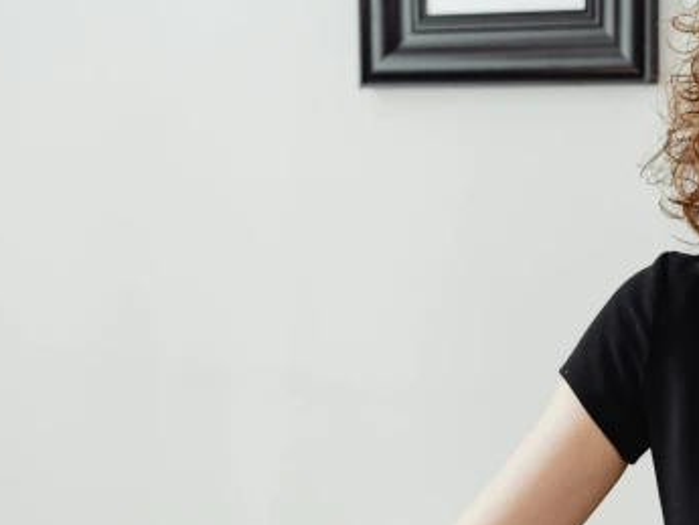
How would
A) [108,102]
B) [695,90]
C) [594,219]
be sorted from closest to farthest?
[695,90]
[594,219]
[108,102]

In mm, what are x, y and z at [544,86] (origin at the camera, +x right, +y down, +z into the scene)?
(229, -207, 1996)

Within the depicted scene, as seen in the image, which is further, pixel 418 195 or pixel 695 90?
pixel 418 195

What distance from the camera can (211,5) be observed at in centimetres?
224

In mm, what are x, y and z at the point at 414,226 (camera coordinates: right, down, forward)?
(80, -45, 2109)

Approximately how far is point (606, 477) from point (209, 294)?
32.7 inches

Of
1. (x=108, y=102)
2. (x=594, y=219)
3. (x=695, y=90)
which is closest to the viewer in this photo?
(x=695, y=90)

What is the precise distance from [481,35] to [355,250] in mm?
326

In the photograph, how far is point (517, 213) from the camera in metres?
2.03

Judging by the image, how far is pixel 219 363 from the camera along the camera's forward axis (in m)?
2.29

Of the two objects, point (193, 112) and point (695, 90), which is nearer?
point (695, 90)

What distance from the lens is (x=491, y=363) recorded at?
207 centimetres

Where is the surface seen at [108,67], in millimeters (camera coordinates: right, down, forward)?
(-321, -260, 2340)

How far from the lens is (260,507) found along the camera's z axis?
7.44ft

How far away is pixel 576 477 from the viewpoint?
1582 mm

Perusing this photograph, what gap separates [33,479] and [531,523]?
111 cm

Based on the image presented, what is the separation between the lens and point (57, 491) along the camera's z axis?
8.05 ft

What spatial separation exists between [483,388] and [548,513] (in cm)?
52

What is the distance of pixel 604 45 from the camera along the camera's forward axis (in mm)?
1937

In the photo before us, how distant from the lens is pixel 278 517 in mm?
2251

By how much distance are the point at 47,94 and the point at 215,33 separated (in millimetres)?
293

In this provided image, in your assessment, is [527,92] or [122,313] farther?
[122,313]

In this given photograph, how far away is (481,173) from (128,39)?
21.8 inches
